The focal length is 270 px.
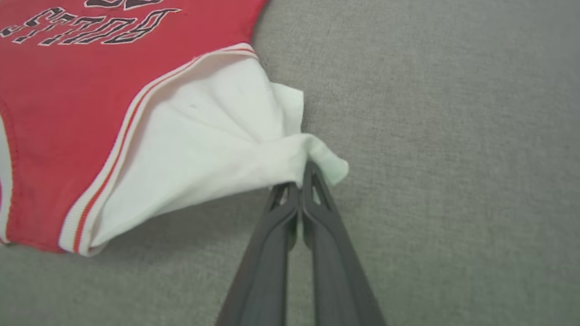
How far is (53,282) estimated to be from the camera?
0.134 metres

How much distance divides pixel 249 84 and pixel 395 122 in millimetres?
94

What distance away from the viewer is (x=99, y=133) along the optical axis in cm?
16.7

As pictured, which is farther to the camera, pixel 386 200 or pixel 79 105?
pixel 79 105

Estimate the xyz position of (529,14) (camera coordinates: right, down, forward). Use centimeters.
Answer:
(23.2, -14.4, 23.6)

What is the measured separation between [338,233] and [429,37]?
212mm

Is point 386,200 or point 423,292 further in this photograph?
point 386,200

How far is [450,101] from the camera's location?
6.82 inches

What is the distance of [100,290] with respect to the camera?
0.428 feet

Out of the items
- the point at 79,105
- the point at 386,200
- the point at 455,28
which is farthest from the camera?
the point at 455,28

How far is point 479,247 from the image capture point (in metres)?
0.128

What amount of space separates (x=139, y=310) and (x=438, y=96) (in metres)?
0.213

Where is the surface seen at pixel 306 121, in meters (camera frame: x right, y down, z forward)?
(0.011, -0.027, 0.169)

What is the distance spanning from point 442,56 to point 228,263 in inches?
8.22

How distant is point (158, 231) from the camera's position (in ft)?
0.466

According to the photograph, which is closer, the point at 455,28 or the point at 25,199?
the point at 25,199

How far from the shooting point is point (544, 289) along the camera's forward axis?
115mm

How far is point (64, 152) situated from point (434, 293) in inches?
8.57

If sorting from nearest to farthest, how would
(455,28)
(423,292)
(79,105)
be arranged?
(423,292)
(79,105)
(455,28)

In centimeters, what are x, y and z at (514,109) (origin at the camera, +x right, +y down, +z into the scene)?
(14.9, -3.5, 16.8)

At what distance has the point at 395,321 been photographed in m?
0.114

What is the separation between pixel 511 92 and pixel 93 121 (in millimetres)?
284

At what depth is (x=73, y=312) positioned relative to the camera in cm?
12.6
